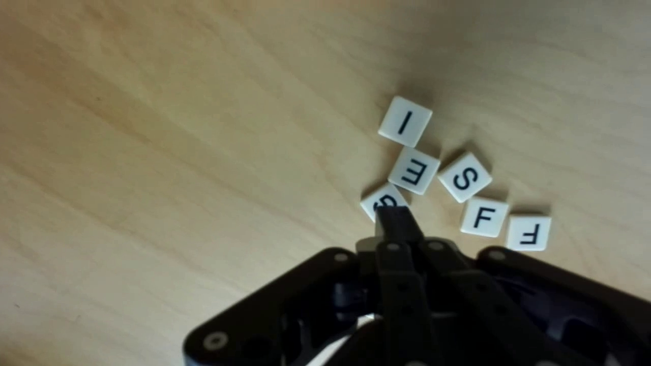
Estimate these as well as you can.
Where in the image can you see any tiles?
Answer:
415,171
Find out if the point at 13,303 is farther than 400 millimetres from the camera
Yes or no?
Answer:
No.
